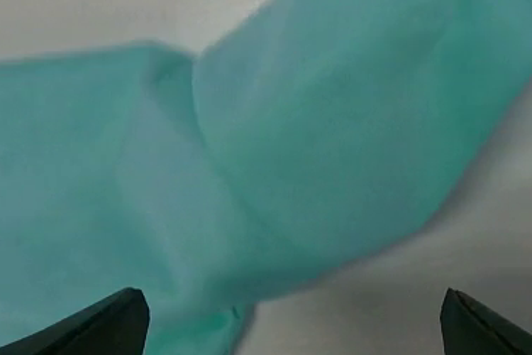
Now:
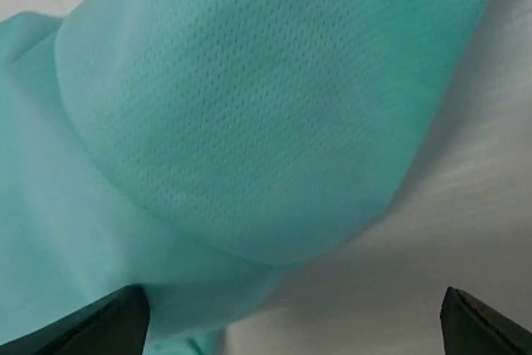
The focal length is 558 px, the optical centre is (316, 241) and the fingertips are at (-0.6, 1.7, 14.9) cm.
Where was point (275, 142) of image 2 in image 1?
[350, 170]
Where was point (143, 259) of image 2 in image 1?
[234, 243]
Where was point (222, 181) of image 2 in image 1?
[307, 192]
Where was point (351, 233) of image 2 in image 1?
[386, 242]
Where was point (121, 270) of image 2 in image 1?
[216, 250]
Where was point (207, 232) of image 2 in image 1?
[285, 221]
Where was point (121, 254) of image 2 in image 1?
[220, 237]
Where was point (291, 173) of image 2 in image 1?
[357, 192]
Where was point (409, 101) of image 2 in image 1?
[451, 158]
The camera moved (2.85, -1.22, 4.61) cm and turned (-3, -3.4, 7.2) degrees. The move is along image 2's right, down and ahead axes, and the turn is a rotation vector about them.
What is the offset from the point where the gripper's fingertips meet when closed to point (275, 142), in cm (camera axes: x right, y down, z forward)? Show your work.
Same point in image 1: (350, 170)
Lens distortion: small
Corrected for the turn = (350, 170) rotated by (3, 3.4, -7.2) degrees = (373, 134)
Shift in x = 373 - 275 = 98 px
Pixels from centre = 373 - 316 = 57 px
Depth = (focal length × move right - pixels from centre × move ahead) / shift = (558 × 2.85 - 57 × 4.61) / 98 = (1590.3 - 262.77) / 98 = 1327.53 / 98 = 13.5 cm
Right of the camera = (x - centre x) × depth / focal length = (275 - 316) × 13.5 / 558 = -1.0 cm
Down from the camera = (y - centre y) × depth / focal length = (142 - 241) × 13.5 / 558 = -2.4 cm
Offset = (right, down, depth) - fingertips = (-1.0, -2.4, 13.5) - (-0.6, 1.7, 14.9) = (-0.4, -4.1, -1.4) cm
Between the fingers? no
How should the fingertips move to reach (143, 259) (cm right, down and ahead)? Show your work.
Same point in image 1: (234, 243)
Lens distortion: small
Corrected for the turn = (234, 243) rotated by (3, 3.4, -7.2) degrees = (267, 222)
Shift in x = 267 - 143 = 124 px
Pixels from centre = 267 - 316 = -49 px
Depth = (focal length × move right - pixels from centre × move ahead) / shift = (558 × 2.85 - (-49) × 4.61) / 124 = (1590.3 - (-225.89)) / 124 = 1816.19 / 124 = 14.6 cm
Right of the camera = (x - centre x) × depth / focal length = (143 - 316) × 14.6 / 558 = -4.5 cm
Down from the camera = (y - centre y) × depth / focal length = (259 - 241) × 14.6 / 558 = 0.5 cm
Offset = (right, down, depth) - fingertips = (-4.5, 0.5, 14.6) - (-0.6, 1.7, 14.9) = (-3.9, -1.2, -0.3) cm
Between the fingers? maybe
